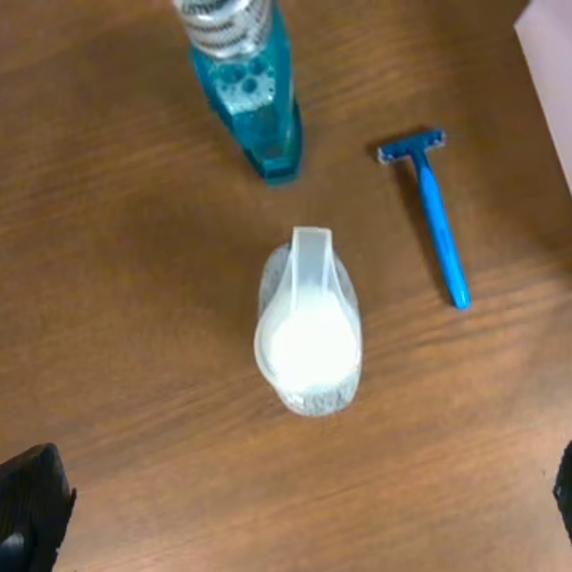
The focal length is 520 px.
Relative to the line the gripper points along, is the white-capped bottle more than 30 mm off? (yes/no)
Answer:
no
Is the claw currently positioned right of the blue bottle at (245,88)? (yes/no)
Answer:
yes
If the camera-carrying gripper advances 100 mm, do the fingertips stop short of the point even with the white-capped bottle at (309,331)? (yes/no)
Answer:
no
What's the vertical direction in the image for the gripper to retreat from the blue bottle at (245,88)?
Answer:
down
